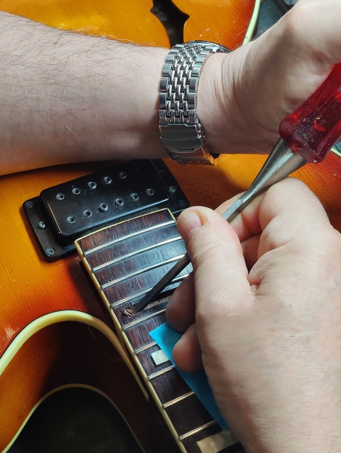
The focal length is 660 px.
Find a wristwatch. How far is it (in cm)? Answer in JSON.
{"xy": [184, 102], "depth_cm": 37.0}
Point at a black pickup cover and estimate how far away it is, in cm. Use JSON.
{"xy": [100, 202], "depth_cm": 38.9}
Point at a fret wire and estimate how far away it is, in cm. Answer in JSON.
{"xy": [135, 252], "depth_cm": 36.7}
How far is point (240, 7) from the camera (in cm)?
46.4
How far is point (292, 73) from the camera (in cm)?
32.0
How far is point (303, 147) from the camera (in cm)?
30.2
